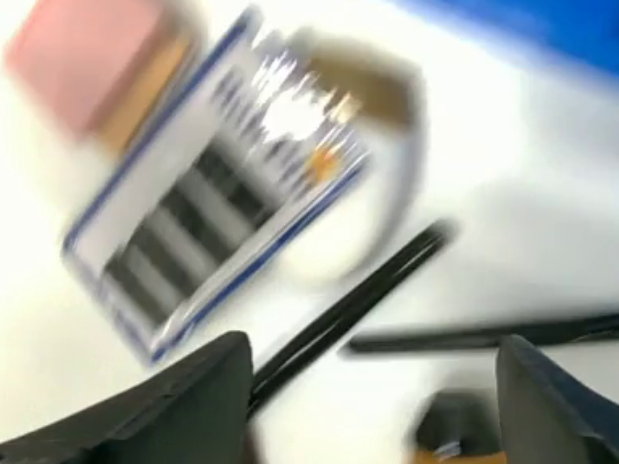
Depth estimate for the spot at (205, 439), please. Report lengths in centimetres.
11.9 centimetres.

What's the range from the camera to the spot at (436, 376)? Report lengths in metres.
0.273 metres.

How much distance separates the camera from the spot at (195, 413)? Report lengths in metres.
0.113 metres.

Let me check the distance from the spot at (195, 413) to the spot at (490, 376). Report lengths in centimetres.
18.1 centimetres.

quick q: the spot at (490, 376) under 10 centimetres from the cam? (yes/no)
No.

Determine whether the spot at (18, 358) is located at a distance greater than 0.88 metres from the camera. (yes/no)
No.

